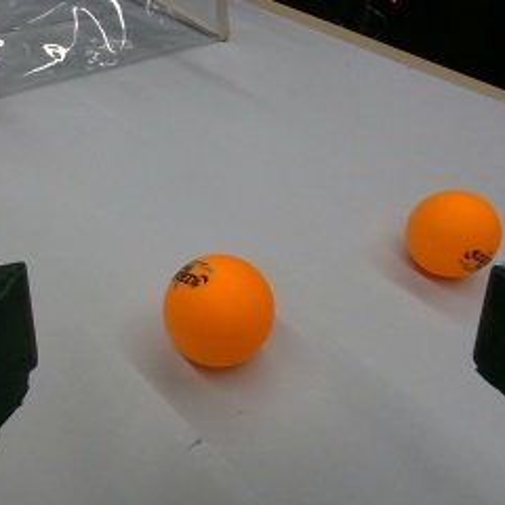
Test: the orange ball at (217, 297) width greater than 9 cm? No.
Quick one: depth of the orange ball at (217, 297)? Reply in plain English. 14.8 cm, roughly.
